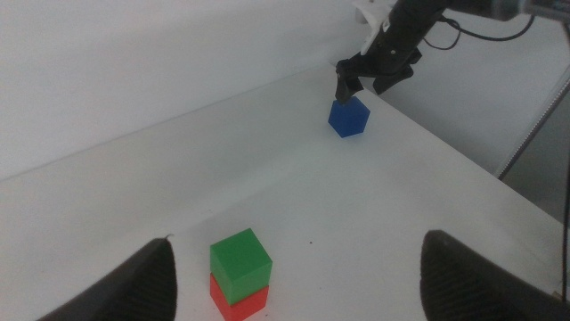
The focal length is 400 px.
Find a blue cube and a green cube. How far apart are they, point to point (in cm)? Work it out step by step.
Blue cube: at (349, 114), depth ~ 71.8 cm
Green cube: at (240, 261), depth ~ 42.2 cm
Difference across the image ~ 24.6 cm
Depth difference = 71.8 - 42.2 = 29.6 cm
Straight-line distance = sqrt(difference across the image**2 + depth difference**2) = sqrt(24.6**2 + 29.6**2) = 38.5 cm
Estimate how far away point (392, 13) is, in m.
0.52
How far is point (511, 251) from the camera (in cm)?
59.7
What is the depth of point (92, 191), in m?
0.60
